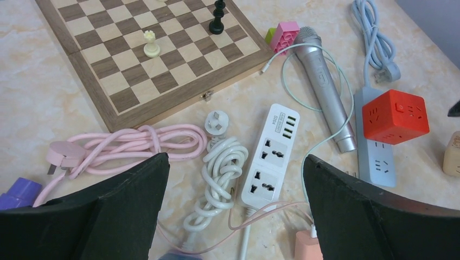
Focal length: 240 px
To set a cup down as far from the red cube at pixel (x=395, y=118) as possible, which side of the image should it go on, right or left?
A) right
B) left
B
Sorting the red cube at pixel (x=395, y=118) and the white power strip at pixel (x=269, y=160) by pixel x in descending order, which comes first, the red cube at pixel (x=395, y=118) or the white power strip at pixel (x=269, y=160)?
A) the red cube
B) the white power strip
A
